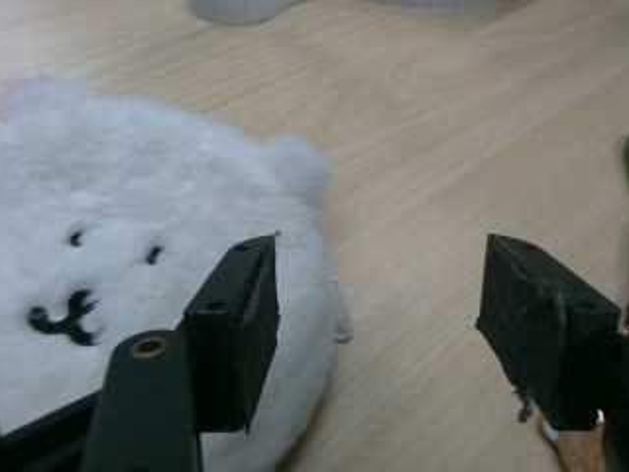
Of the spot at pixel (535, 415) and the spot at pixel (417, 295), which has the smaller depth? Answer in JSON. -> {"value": "spot at pixel (535, 415)"}
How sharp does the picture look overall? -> Somewhat soft and grainy
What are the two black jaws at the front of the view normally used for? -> They are used for gripping and picking up objects.
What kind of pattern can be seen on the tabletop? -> The tabletop has a light wood-grain pattern with fine streaks.
